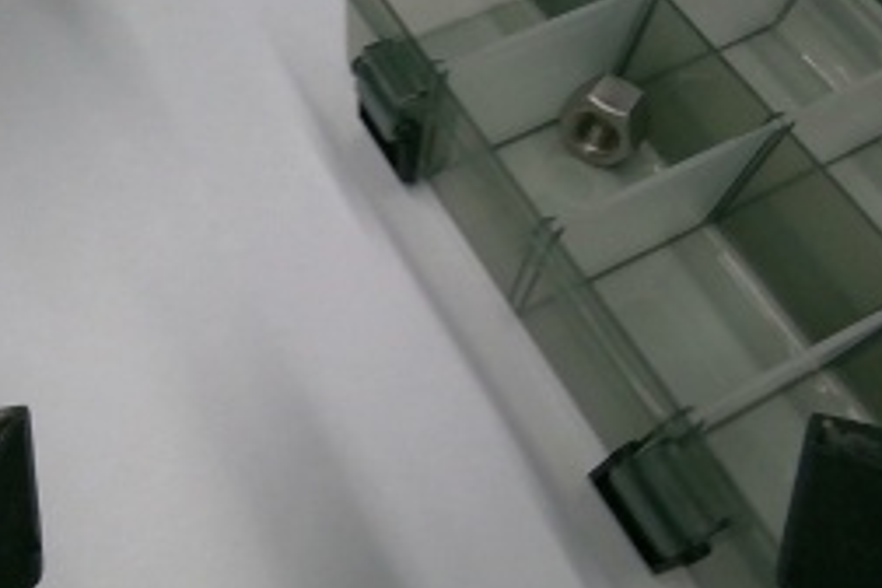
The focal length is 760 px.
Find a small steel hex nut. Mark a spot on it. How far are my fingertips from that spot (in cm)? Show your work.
Where the fingertips would meet: at (391, 418), depth ≈ 11.2 cm
Small steel hex nut: at (603, 120), depth ≈ 20.2 cm
Ahead = object depth - fingertip depth = 20.2 - 11.2 = 9.0 cm
Right of the fingertips ≈ 6.4 cm
Down from the fingertips ≈ -7.4 cm
Distance = √(ahead² + right² + down²) = √(9.0² + 6.4² + (-7.4)²) = 13.3 cm
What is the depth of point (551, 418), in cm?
18.7
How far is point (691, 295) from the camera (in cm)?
19.9
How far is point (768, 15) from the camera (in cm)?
22.7
